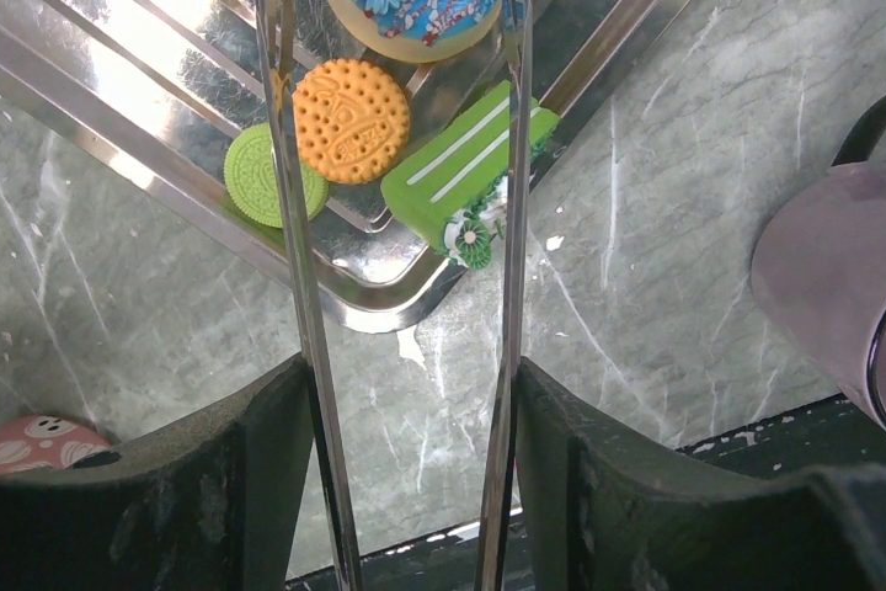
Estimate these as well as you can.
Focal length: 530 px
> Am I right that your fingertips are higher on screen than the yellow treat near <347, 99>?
No.
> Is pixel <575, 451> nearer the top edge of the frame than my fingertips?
No.
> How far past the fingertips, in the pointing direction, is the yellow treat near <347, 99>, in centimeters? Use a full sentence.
Only counting the approach direction, the yellow treat near <347, 99> is forward of the fingertip plane by 11.3 cm.
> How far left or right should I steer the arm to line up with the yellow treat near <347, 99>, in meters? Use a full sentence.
Centering the tool tip on the yellow treat near <347, 99> calls for a sideways translation of 0.030 m left.
